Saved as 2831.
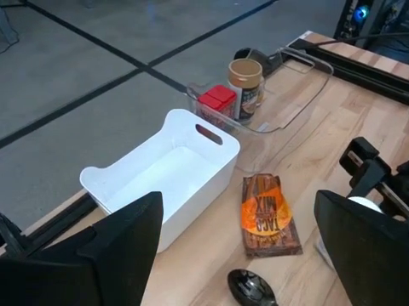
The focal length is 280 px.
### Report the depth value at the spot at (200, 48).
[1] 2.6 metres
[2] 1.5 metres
[1]

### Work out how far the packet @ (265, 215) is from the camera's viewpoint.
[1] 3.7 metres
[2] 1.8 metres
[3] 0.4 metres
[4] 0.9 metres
[3]

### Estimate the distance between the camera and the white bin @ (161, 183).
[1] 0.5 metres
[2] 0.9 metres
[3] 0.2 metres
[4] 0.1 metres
[1]

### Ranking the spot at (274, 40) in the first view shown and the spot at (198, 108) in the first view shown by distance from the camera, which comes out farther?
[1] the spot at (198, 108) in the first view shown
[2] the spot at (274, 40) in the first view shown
[2]

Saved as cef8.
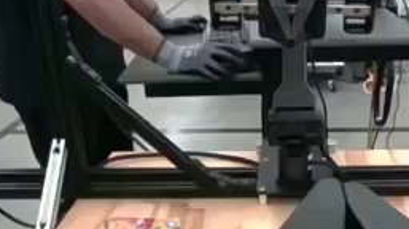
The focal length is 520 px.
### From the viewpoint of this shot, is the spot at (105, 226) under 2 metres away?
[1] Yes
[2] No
[1]

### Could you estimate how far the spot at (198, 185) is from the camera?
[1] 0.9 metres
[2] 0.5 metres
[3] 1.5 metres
[1]

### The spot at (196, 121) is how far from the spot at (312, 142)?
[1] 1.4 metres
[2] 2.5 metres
[2]

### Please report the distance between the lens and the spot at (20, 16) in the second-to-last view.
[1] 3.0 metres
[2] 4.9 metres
[1]

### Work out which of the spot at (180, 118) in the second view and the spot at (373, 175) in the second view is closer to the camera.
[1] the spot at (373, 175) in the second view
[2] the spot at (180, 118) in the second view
[1]

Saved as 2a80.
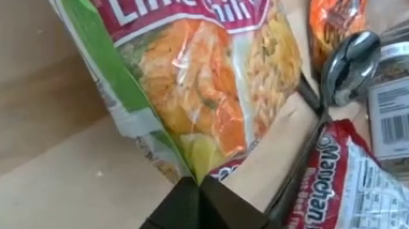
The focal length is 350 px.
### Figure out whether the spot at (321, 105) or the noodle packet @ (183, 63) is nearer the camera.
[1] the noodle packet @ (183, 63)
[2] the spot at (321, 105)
[1]

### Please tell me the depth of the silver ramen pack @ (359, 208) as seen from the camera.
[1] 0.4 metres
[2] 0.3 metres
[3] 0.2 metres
[3]

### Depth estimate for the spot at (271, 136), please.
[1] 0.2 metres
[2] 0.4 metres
[1]

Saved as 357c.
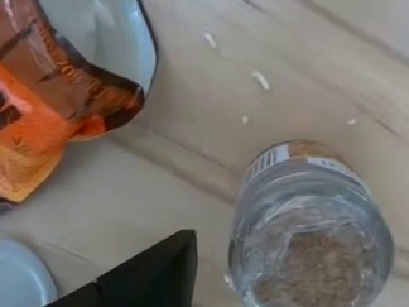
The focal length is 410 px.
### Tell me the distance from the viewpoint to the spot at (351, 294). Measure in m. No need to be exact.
0.1 metres

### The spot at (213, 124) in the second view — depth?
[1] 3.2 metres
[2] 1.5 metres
[1]

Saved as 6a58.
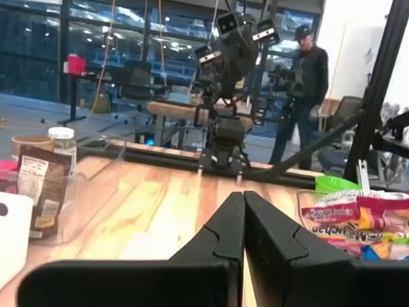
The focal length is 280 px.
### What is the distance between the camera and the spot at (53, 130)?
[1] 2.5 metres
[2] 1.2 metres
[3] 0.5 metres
[3]

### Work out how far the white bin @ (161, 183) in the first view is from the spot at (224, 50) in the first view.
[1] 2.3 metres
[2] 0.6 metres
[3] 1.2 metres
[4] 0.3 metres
[1]

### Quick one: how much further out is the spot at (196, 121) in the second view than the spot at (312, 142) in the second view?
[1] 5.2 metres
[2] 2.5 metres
[2]

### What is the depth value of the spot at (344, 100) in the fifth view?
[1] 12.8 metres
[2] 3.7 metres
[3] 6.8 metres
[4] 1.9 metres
[2]

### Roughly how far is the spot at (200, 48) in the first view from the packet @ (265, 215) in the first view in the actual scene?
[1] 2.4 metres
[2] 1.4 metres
[1]

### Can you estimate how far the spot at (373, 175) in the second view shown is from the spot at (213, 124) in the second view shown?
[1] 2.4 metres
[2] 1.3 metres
[1]

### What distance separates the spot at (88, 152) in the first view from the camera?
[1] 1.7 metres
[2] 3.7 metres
[1]

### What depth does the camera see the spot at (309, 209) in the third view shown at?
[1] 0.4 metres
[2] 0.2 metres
[2]

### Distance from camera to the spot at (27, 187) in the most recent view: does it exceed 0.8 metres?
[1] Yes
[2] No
[2]

